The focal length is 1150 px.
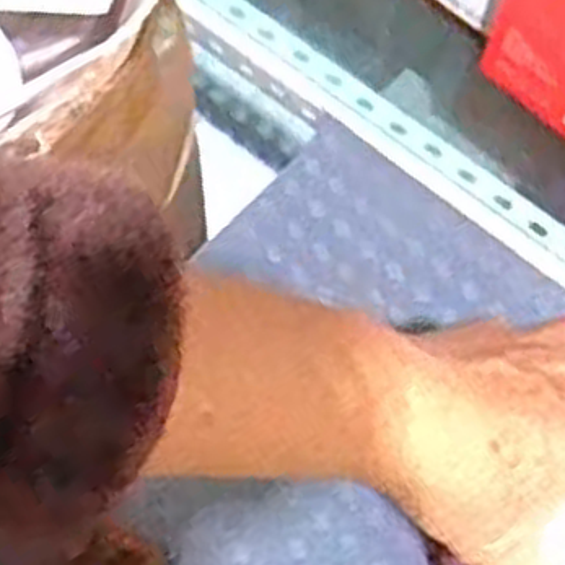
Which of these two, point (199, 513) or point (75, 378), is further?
point (199, 513)

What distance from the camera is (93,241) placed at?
0.950 ft

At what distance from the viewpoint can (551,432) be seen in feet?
1.266

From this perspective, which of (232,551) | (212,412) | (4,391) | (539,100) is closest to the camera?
(4,391)

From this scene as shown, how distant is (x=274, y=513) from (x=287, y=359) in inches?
10.28

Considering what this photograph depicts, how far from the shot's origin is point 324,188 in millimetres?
653

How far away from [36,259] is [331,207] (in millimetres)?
382

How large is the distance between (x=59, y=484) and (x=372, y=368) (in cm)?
10.6

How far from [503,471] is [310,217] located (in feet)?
0.952

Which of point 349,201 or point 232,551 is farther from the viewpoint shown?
point 349,201

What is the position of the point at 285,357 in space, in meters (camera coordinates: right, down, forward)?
(0.001, 0.021, 0.333)

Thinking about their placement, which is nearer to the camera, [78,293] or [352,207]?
[78,293]

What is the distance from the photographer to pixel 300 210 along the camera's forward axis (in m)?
0.645

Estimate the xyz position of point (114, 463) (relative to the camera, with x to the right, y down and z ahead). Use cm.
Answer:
(-4.2, 4.5, 29.4)

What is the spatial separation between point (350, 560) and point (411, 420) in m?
0.232

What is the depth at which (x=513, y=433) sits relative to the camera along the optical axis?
0.378 metres

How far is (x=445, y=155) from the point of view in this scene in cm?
66.3

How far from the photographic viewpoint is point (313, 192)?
650 mm

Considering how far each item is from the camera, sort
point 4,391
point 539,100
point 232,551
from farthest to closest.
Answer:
point 539,100 → point 232,551 → point 4,391

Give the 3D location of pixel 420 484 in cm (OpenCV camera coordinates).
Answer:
(4.4, 6.4, 37.0)

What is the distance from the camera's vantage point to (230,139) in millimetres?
1053

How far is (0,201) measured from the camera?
11.06 inches

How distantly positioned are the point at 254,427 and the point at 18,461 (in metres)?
0.075
